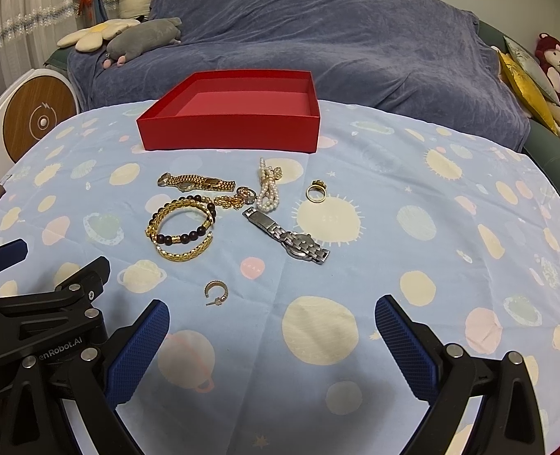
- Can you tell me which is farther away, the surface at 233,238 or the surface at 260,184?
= surface at 260,184
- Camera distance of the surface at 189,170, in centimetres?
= 27.8
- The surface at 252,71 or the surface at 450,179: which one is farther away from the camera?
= surface at 252,71
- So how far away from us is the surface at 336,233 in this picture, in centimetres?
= 22.2
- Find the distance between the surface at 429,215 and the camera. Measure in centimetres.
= 24.2
